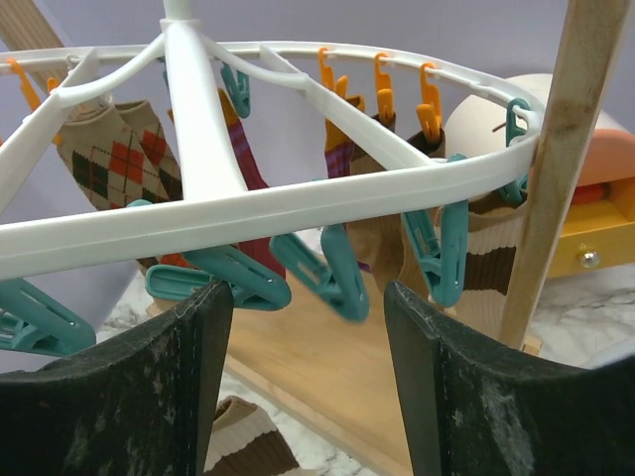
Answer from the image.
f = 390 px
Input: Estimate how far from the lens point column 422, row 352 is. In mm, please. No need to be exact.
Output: 92 millimetres
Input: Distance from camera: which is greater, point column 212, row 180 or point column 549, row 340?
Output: Point column 549, row 340
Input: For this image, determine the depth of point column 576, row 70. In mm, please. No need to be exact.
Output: 135 millimetres
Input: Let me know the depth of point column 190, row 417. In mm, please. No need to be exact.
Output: 102 millimetres
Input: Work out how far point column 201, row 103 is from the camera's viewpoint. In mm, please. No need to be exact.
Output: 178 millimetres
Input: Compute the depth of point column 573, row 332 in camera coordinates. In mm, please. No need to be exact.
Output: 545 millimetres
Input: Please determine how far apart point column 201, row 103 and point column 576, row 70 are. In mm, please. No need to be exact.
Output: 151 millimetres
